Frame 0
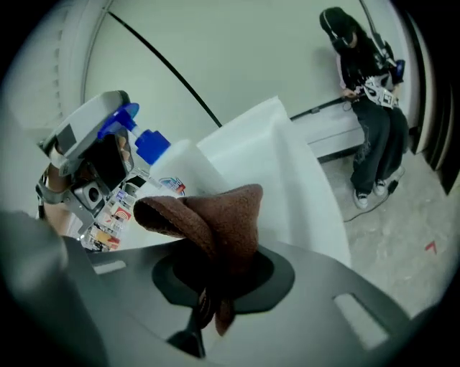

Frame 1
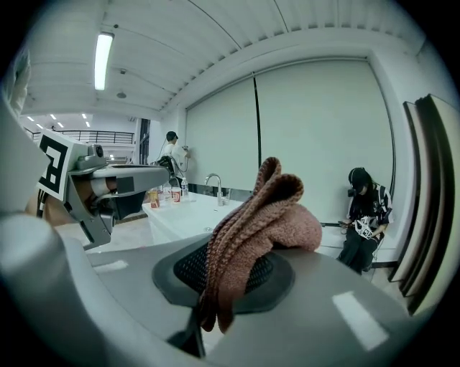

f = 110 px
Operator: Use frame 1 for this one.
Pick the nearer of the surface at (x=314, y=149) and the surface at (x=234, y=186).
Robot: the surface at (x=314, y=149)
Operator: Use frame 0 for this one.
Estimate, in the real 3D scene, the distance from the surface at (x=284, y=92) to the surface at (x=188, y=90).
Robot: 0.777 metres
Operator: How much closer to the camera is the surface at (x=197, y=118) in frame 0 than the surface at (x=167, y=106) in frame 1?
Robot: 1.438 metres
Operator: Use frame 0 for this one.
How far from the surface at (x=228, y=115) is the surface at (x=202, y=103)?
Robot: 0.241 metres
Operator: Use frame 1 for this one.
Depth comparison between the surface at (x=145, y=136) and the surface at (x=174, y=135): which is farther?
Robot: the surface at (x=145, y=136)
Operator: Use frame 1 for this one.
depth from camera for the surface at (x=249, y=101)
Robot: 1.384 metres
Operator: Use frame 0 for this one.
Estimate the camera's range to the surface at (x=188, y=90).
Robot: 0.710 metres
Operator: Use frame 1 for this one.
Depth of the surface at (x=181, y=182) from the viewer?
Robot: 0.987 metres
